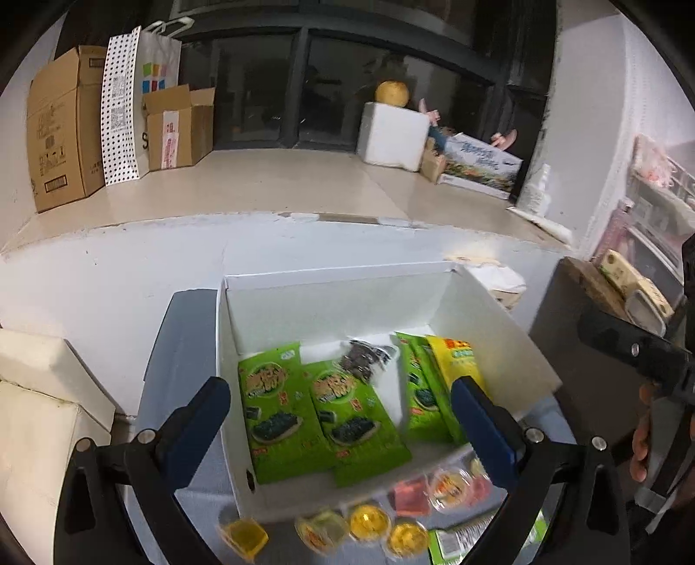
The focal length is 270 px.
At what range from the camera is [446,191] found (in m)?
0.584

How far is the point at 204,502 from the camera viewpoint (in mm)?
169

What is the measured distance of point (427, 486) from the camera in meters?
0.190

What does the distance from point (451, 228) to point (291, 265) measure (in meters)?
0.264

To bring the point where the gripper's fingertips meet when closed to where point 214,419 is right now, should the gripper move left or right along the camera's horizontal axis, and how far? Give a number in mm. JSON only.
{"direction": "left", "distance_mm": 49}

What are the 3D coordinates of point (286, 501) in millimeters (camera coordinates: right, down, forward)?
(-51, 178, 184)

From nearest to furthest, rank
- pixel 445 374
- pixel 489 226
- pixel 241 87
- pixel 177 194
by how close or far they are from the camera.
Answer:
1. pixel 445 374
2. pixel 177 194
3. pixel 489 226
4. pixel 241 87

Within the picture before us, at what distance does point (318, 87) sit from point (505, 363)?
85.5cm

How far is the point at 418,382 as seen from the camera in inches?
11.03

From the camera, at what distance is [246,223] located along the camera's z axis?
13.10 inches

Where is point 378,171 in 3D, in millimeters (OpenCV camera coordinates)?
(90, -319, 606)

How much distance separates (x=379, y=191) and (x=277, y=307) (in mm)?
324

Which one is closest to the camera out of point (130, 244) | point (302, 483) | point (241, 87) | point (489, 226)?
point (302, 483)

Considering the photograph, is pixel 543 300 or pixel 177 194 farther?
pixel 543 300

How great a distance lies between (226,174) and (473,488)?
0.630m

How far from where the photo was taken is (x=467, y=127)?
760 millimetres

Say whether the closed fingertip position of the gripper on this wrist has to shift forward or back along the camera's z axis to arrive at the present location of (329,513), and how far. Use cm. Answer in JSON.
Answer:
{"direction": "forward", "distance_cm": 3.9}

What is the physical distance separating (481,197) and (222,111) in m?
0.819

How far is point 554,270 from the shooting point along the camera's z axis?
531 mm

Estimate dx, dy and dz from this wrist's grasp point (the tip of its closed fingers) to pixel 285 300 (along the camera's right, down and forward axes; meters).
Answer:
(-0.060, -0.034, 0.144)

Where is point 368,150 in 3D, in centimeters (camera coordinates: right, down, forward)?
(6.9, -40.0, 63.1)

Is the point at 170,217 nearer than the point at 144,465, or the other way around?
the point at 144,465

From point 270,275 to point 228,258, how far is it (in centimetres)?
14.9

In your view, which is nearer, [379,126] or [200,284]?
[200,284]

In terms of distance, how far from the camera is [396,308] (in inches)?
13.33

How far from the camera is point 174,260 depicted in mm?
338

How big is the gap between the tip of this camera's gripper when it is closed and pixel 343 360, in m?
0.176
